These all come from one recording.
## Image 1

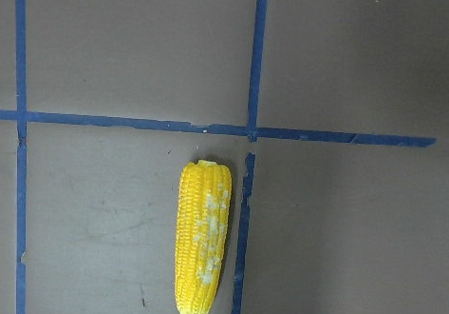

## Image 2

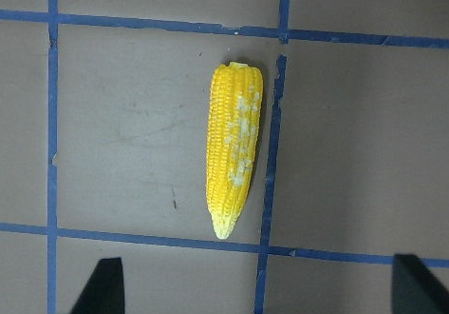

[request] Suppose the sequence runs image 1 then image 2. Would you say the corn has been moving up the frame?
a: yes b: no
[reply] a
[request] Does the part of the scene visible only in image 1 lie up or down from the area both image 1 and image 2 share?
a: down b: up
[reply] b
